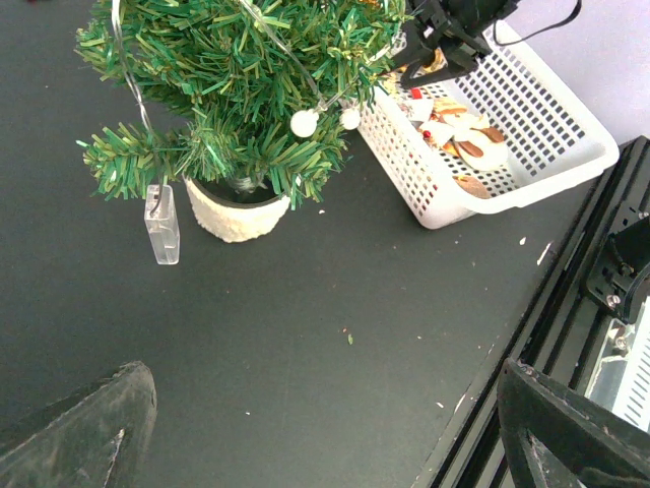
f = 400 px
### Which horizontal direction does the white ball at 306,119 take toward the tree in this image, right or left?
Left.

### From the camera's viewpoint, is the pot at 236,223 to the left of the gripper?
Yep.

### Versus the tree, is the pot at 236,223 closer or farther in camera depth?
Farther.

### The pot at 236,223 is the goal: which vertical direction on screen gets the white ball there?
Down.

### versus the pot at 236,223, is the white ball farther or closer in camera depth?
Closer.

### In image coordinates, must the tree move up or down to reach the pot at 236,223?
Down.

